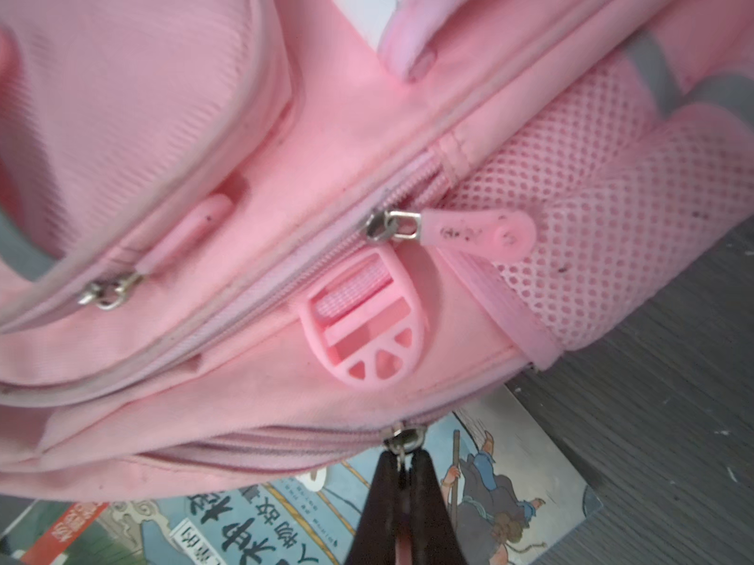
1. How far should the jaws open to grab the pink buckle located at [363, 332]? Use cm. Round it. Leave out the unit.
3
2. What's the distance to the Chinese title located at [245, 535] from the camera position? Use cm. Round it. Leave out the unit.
15
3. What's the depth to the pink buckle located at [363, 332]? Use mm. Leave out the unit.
85
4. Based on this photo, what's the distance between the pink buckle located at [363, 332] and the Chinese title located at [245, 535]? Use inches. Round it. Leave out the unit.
5
